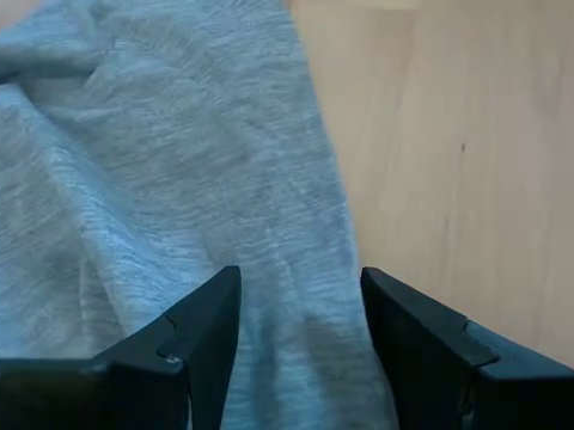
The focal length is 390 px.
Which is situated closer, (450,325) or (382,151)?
(450,325)

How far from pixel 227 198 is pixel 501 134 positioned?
0.087 meters

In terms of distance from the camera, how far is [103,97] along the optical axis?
137 millimetres

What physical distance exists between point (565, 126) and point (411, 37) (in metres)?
0.055

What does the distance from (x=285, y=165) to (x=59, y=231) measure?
2.98 inches

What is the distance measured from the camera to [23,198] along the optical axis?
0.399 feet

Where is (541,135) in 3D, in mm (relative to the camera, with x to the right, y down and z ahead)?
(77, -24, 124)

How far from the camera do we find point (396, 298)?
8.5 cm

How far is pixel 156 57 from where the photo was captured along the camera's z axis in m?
0.141

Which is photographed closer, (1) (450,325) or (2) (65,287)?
(1) (450,325)

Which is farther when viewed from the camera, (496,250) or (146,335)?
(496,250)

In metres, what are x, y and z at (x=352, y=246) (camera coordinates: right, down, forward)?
(0.019, 0.009, 0.115)

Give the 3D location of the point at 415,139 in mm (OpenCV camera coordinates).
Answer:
(41, -24, 127)

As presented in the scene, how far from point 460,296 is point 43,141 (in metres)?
0.139

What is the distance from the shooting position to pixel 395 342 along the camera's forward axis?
0.083 m

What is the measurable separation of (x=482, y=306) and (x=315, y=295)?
0.046 metres

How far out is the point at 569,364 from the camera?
4.10 inches

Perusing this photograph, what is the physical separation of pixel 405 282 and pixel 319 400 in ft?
0.134

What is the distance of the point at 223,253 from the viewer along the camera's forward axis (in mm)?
118

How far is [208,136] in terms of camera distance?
0.423 feet

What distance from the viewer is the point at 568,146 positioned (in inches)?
4.80
